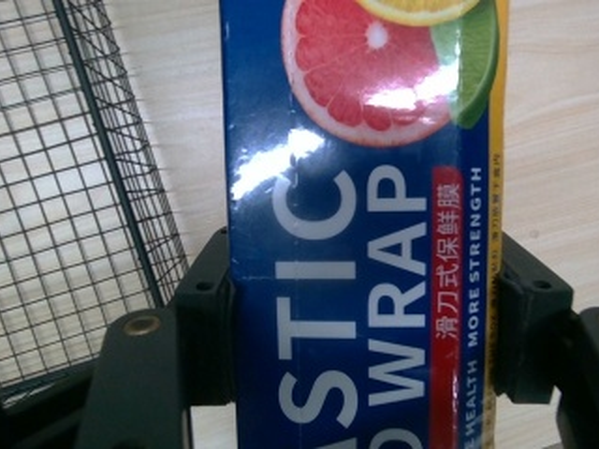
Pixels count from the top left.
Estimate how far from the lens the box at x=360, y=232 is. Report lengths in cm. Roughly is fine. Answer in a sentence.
The distance from the camera to the box at x=360, y=232 is 7 cm.
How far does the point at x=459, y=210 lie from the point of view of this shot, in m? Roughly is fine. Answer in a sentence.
Looking through the camera, the point at x=459, y=210 is about 0.07 m away.
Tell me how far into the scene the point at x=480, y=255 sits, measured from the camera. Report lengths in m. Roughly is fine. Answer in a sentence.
The range from the camera to the point at x=480, y=255 is 0.07 m.
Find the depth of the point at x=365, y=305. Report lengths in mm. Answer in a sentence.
Relative to the camera, the point at x=365, y=305 sits at a depth of 67 mm.
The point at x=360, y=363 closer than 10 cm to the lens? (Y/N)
Y
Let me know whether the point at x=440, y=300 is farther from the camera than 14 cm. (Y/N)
N
